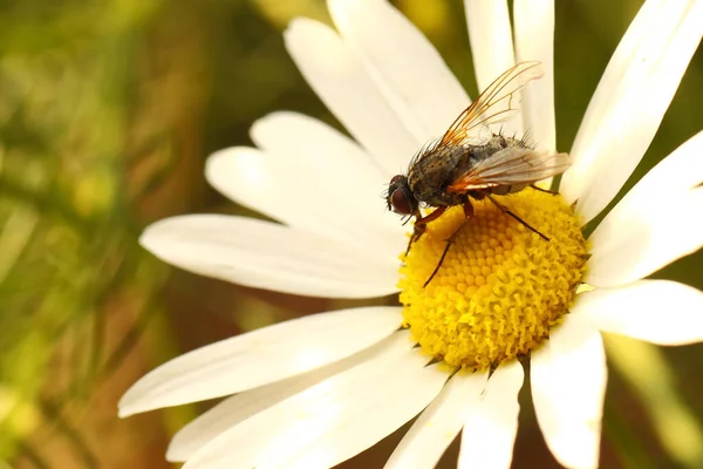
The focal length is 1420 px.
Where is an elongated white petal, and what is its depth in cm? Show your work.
Pixel: (260, 357)
Edges: (120, 401), (398, 314)
Size in pixels = sqrt((398 - 120)^2 + (401 - 314)^2) = 291 px
Actual size: about 1.5 cm
Depth = focal length * actual size / size in pixels = 1420 * 1.5 / 291 = 7.3 cm
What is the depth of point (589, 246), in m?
0.067
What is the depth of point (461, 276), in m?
0.069
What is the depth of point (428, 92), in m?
0.078
